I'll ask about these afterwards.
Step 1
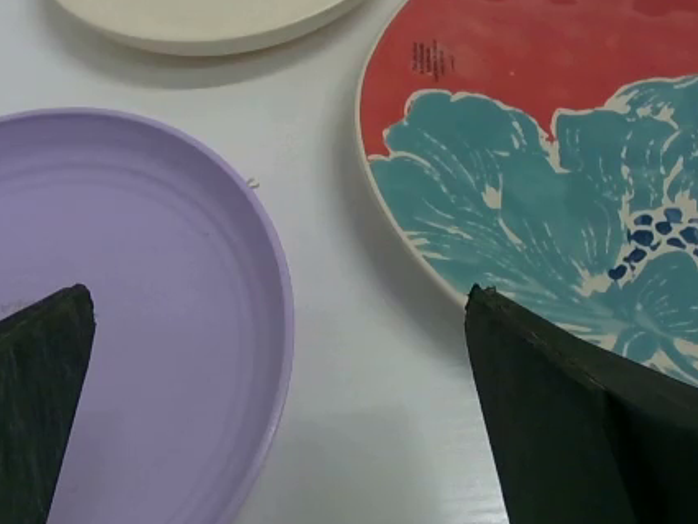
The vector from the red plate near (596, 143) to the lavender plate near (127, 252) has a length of 187 mm.
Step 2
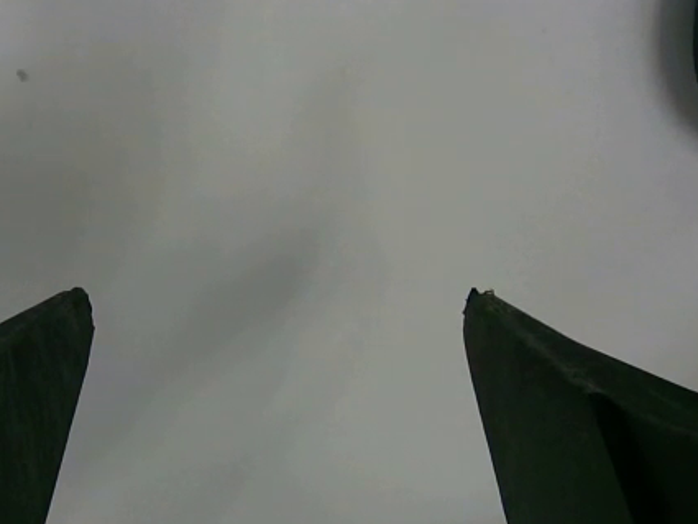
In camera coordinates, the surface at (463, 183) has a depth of 255 mm.
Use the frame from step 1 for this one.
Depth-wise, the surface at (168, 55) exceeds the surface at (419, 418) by 69 mm.
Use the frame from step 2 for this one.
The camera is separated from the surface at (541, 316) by 300 mm.
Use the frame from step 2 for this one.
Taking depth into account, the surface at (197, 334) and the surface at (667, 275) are 211 mm apart.
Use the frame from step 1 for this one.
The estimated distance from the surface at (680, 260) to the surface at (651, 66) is 92 mm.
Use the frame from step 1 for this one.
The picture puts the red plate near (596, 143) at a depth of 254 mm.
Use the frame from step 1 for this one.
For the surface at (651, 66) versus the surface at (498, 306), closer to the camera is the surface at (498, 306).
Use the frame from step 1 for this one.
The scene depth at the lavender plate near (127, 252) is 244 mm.
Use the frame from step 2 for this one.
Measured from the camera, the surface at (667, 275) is 300 mm away.
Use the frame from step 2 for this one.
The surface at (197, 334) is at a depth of 271 mm.
